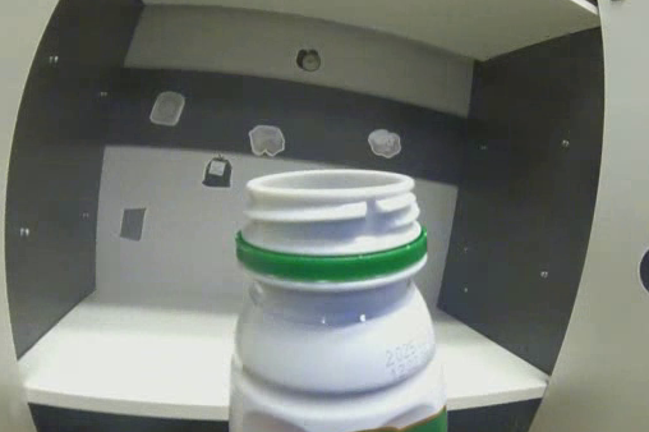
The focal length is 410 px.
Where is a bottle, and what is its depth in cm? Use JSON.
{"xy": [336, 372], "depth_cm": 6.8}
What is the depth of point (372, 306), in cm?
7.0
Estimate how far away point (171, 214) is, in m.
0.474
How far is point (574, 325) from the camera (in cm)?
32.8
